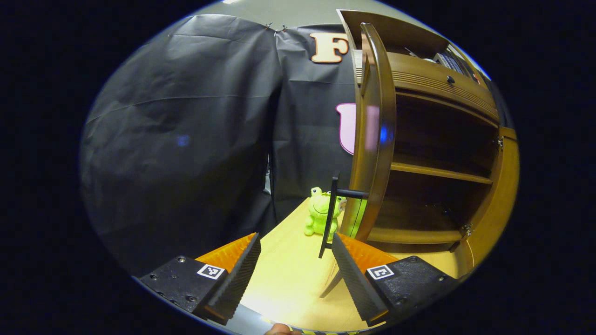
Query: What is the distance between the camera and the pale wooden tabletop seen at column 289, row 274?
Result: Around 37.0 centimeters.
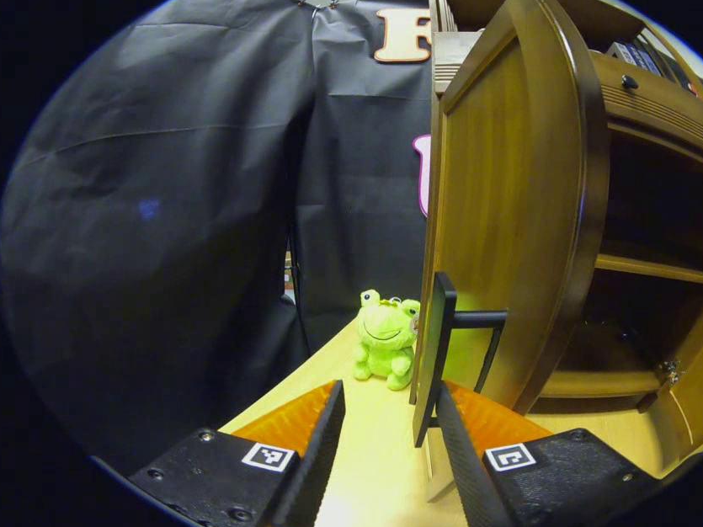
Query: What is the distance between the camera and the green plush frog seen at column 385, row 338?
Result: Around 51.4 centimeters.
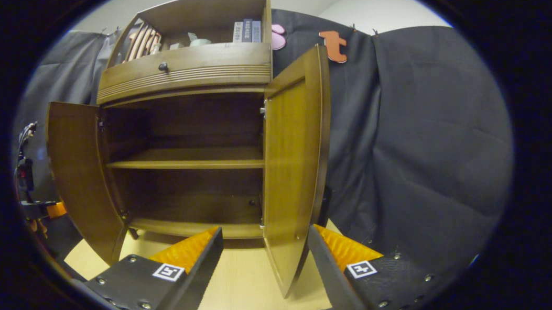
Query: What is the distance between the camera and the shoe cabinet seen at column 190, row 124?
Result: Around 60.0 centimeters.
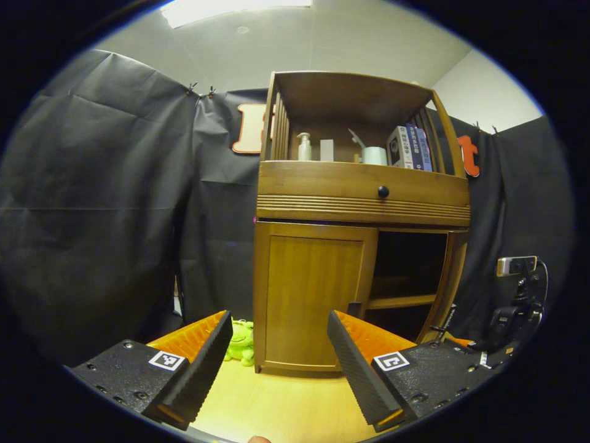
Query: What is the distance between the camera and the spot at column 254, row 192?
Result: Around 87.8 centimeters.
